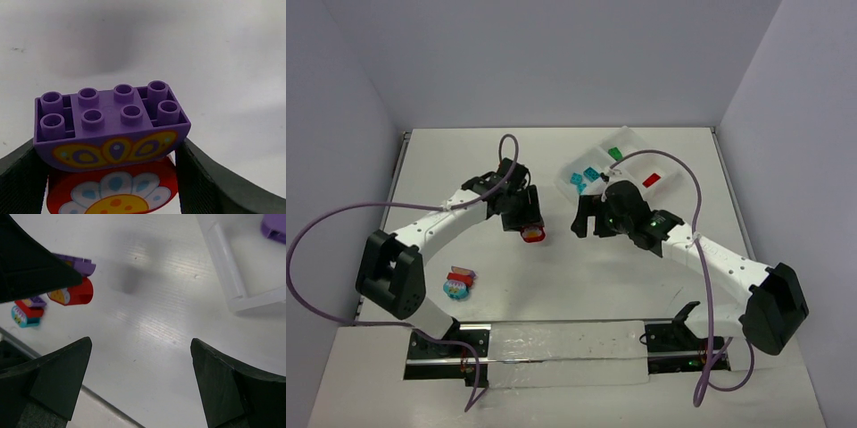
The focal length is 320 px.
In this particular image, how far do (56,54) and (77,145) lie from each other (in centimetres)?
11.9

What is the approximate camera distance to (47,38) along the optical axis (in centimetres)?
21.0

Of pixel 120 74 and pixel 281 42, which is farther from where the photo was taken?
pixel 281 42

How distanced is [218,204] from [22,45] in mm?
173

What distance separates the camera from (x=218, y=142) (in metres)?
0.327

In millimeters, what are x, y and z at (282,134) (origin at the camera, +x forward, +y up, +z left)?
(360, -30, -155)

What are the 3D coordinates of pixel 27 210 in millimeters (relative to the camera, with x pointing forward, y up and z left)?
(113, -38, 42)

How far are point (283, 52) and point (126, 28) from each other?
0.159 m

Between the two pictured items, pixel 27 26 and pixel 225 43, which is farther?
pixel 225 43

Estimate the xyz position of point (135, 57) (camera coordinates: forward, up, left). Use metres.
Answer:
(0.243, 0.038, 0.006)

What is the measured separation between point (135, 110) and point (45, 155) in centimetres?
3.9

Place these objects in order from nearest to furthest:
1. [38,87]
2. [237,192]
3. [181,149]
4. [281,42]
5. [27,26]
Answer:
[237,192]
[181,149]
[27,26]
[38,87]
[281,42]

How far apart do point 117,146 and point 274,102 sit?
0.252 m

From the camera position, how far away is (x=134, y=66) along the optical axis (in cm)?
24.7

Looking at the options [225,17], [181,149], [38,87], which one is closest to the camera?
[181,149]

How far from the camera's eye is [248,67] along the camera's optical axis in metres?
0.292

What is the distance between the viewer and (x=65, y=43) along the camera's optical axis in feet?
0.712

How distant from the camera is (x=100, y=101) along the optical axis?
0.136 m

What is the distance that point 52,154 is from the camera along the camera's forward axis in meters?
0.120

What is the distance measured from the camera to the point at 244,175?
373 mm

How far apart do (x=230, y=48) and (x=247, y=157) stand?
0.469ft

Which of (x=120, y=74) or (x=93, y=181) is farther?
(x=120, y=74)

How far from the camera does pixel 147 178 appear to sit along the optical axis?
0.143 m
